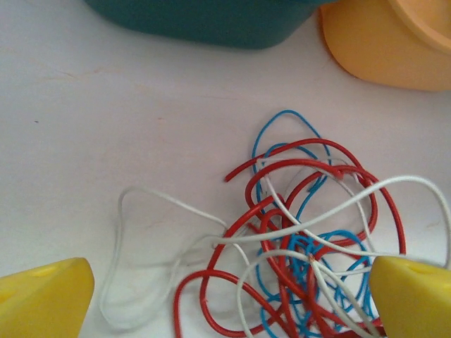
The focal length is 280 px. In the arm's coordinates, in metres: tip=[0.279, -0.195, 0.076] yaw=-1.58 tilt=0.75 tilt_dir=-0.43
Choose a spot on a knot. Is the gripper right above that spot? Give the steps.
Knot: pixel (292, 257)
Going straight down, the gripper lands at: (191, 256)
Gap right in the picture ≈ 0.050 m
Gap up in the picture ≈ -0.001 m
Picture right, in the arm's axes = (cos(yaw), sin(yaw)) = (cos(-1.58), sin(-1.58)) = (-0.009, -1.000)
Picture up, in the arm's axes = (-sin(yaw), cos(yaw)) = (1.000, -0.009)
Move = gap right × picture right + gap up × picture up = 0.050 × (-0.009, -1.000) + (-0.001) × (1.000, -0.009) = (-0.001, -0.050) m
Target = tip + move = (0.279, -0.195) + (-0.001, -0.050) = (0.278, -0.245) m
Distance to move = √((-0.001)² + (-0.050)²) = 0.050 m
Lined up (within 0.02 m)? 0.050 ≥ 0.02, so no
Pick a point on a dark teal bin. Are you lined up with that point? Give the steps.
Dark teal bin: pixel (211, 17)
Going straight down, the gripper lands at: (191, 256)
Gap right in the picture ≈ 0.000 m
Gap up in the picture ≈ 0.119 m
Picture right, in the arm's axes = (cos(yaw), sin(yaw)) = (cos(-1.58), sin(-1.58)) = (-0.009, -1.000)
Picture up, in the arm's axes = (-sin(yaw), cos(yaw)) = (1.000, -0.009)
Move = gap right × picture right + gap up × picture up = 0.000 × (-0.009, -1.000) + 0.119 × (1.000, -0.009) = (0.119, -0.001) m
Target = tip + move = (0.279, -0.195) + (0.119, -0.001) = (0.398, -0.196) m
Distance to move = √(0.119² + (-0.001)²) = 0.119 m
Lined up (within 0.02 m)? 0.119 ≥ 0.02, so no
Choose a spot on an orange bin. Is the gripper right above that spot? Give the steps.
Orange bin: pixel (380, 42)
Going straight down, the gripper lands at: (191, 256)
Gap right in the picture ≈ 0.104 m
Gap up in the picture ≈ 0.124 m
Picture right, in the arm's axes = (cos(yaw), sin(yaw)) = (cos(-1.58), sin(-1.58)) = (-0.009, -1.000)
Picture up, in the arm's axes = (-sin(yaw), cos(yaw)) = (1.000, -0.009)
Move = gap right × picture right + gap up × picture up = 0.104 × (-0.009, -1.000) + 0.124 × (1.000, -0.009) = (0.123, -0.105) m
Target = tip + move = (0.279, -0.195) + (0.123, -0.105) = (0.402, -0.300) m
Distance to move = √(0.123² + (-0.105)²) = 0.162 m
Lined up (within 0.02 m)? 0.162 ≥ 0.02, so no
